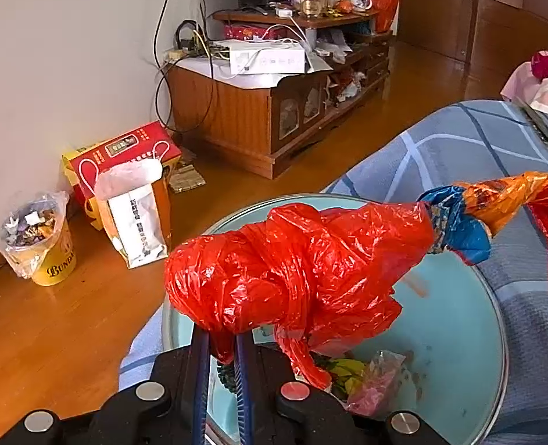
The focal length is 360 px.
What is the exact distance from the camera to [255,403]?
0.243 feet

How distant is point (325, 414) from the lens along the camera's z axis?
6.8 cm

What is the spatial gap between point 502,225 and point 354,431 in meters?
0.150

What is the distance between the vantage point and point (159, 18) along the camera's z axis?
1.170 meters

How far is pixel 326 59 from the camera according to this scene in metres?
1.363

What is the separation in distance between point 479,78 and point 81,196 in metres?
3.609

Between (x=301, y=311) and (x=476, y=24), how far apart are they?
3817 millimetres

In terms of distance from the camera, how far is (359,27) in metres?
1.747

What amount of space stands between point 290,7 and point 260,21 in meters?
0.174

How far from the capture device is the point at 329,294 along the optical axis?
0.103 m

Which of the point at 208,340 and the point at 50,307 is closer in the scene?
the point at 208,340

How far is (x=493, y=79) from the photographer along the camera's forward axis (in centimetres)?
288.1

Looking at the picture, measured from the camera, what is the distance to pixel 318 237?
0.103 metres

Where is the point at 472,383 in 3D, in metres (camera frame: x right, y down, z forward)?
(0.139, 0.105, 0.199)

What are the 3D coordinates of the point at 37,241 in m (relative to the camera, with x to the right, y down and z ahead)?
(-0.651, 0.049, 0.840)

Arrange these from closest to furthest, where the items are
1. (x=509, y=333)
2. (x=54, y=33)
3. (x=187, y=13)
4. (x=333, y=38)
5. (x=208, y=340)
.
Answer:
(x=208, y=340) < (x=509, y=333) < (x=54, y=33) < (x=187, y=13) < (x=333, y=38)

